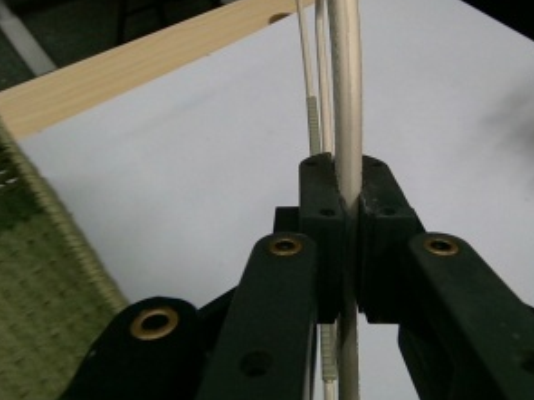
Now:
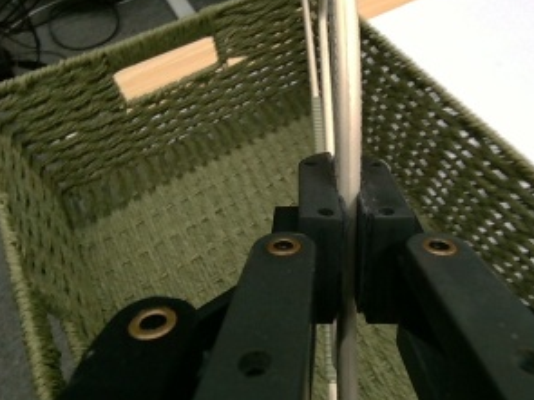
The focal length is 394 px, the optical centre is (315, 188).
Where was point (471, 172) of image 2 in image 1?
hidden
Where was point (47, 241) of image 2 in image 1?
out of view
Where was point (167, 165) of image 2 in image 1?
out of view
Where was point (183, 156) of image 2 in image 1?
out of view
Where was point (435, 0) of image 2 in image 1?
[214, 60]
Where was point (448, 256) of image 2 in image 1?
on the gripper
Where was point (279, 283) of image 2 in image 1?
on the gripper
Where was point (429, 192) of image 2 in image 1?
hidden
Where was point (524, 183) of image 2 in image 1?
hidden
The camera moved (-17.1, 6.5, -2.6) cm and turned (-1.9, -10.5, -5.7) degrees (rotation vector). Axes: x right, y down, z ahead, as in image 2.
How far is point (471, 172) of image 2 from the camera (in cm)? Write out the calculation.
Same point in image 1: hidden, so can't triangulate
Depth by eye ≈ 25.7 cm
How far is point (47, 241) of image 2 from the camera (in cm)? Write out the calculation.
Same point in image 1: out of view, so can't triangulate
Depth by eye ≈ 24.2 cm
